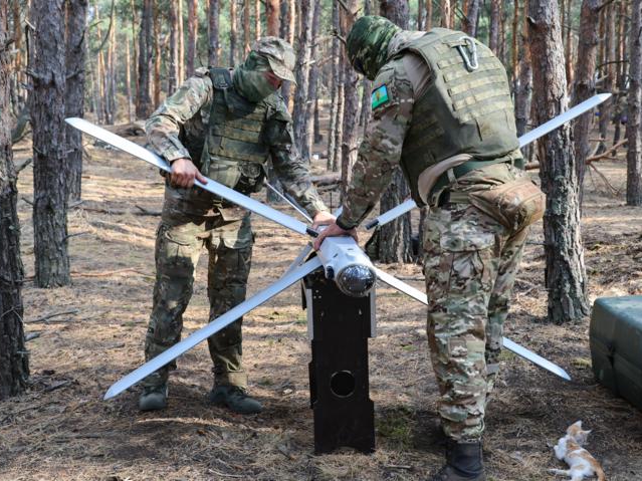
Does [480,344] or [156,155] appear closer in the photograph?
[480,344]

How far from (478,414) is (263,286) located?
4643 mm

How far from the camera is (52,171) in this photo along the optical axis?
645cm

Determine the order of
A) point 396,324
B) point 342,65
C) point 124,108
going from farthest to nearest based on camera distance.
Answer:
1. point 124,108
2. point 342,65
3. point 396,324

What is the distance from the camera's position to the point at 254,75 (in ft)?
11.5

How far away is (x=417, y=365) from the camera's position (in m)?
4.43

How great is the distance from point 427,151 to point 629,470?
5.51ft

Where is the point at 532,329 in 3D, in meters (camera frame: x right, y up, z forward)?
(1.59, -0.67, 5.09)

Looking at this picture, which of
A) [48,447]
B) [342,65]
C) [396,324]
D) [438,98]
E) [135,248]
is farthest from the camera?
[342,65]

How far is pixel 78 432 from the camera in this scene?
3.40 m

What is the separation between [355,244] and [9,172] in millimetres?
1961

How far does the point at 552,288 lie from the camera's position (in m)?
5.17

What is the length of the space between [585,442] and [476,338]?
0.94 metres

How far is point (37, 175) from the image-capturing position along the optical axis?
6466mm

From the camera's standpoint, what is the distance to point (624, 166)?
19.1 meters

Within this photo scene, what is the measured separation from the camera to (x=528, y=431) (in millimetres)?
3407

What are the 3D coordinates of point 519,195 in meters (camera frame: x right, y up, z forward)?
(0.82, 0.19, 2.78)

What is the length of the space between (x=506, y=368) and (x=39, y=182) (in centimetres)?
466

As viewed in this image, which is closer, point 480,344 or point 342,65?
point 480,344

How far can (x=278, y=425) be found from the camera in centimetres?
351

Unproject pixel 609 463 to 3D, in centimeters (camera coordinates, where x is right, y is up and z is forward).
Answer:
(131, -101, 308)

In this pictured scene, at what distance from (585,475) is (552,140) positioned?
2.74 m

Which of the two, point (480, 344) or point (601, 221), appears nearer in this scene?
point (480, 344)
